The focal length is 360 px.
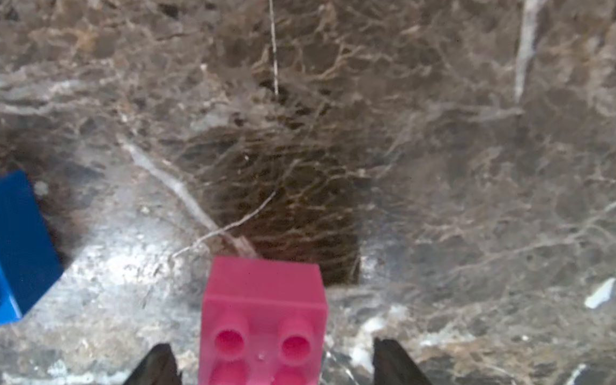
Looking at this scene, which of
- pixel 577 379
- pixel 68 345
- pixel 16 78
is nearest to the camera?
pixel 16 78

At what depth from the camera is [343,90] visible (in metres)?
0.095

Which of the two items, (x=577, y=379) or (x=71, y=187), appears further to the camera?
(x=577, y=379)

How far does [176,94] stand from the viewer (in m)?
0.090

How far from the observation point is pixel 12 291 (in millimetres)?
84

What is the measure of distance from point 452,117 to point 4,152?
122 millimetres

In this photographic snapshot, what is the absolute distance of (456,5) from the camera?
3.57 inches

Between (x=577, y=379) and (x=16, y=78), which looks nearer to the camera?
(x=16, y=78)

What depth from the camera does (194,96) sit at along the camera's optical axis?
91mm

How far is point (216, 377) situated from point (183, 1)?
0.086m

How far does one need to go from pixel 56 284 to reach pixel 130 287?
0.072ft

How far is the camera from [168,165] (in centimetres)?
9.6

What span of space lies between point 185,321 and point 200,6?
0.285 feet

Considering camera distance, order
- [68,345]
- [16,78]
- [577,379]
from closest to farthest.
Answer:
[16,78] < [68,345] < [577,379]

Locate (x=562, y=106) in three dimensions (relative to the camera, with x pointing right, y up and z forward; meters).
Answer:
(0.068, 0.022, 0.103)

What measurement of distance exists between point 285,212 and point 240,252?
0.018 meters

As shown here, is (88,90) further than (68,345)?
No

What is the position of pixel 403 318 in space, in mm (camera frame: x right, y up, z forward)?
(30, -36, 122)

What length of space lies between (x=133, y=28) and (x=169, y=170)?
0.117 feet

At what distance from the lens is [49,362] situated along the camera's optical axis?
11.4 centimetres

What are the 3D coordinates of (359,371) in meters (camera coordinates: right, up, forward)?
(0.016, -0.054, 0.127)

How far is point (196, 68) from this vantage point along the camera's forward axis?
89 mm

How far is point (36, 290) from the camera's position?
0.300 feet
